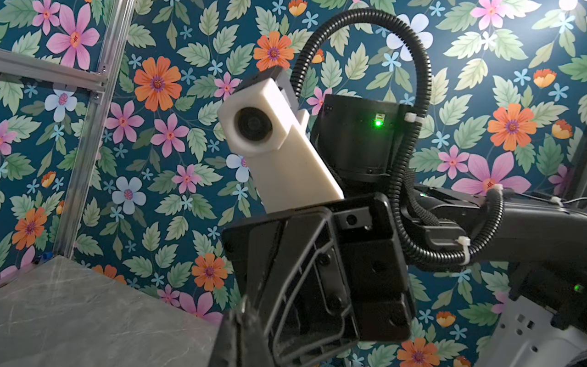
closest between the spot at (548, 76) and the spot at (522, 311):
the spot at (522, 311)
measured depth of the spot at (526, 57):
27 inches
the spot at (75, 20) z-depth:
21 inches
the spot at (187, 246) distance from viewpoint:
29 inches
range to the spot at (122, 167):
28 inches
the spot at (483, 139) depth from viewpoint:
28 inches
